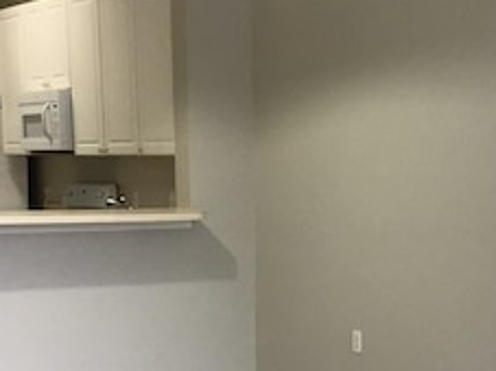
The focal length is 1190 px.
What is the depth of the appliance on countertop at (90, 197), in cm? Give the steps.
Endpoints: (61, 199), (127, 199)
Actual size ~ 37.9 cm
Size in the image = 127 - 61 = 66 px
Distance = focal length * actual size / size in the image = 1190 * 37.9 / 66 = 683.3 cm
